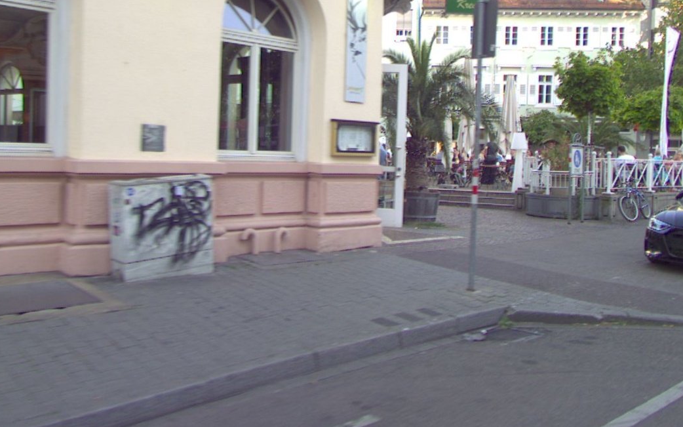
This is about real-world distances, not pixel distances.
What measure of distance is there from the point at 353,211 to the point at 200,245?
118 inches

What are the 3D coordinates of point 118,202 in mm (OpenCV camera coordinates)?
(-2410, -115, 6846)

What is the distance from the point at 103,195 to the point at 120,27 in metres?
1.80

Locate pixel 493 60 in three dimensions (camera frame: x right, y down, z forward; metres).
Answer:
(10.50, -10.20, 45.48)

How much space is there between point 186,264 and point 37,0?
3237 millimetres

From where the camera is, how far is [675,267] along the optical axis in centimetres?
943

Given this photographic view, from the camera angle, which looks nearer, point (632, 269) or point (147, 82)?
point (147, 82)

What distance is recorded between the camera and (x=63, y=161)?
6.85m

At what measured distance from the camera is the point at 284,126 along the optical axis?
387 inches

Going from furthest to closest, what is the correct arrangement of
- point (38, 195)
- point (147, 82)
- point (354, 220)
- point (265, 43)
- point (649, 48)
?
point (649, 48) > point (354, 220) > point (265, 43) > point (147, 82) > point (38, 195)

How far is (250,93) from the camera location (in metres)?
10.6

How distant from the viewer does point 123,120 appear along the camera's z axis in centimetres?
705

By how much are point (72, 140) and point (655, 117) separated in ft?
58.9

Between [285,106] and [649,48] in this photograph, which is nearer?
[285,106]

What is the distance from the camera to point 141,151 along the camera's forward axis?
723cm

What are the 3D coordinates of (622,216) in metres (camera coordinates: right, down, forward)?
(6.61, 0.05, 16.05)

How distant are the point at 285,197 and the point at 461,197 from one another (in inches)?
399

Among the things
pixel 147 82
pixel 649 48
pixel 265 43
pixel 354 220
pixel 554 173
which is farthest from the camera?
pixel 649 48

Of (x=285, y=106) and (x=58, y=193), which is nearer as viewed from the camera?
(x=58, y=193)

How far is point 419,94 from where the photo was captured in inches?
546

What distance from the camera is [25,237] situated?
662 cm

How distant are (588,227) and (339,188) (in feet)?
20.5

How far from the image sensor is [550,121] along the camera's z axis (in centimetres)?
3212
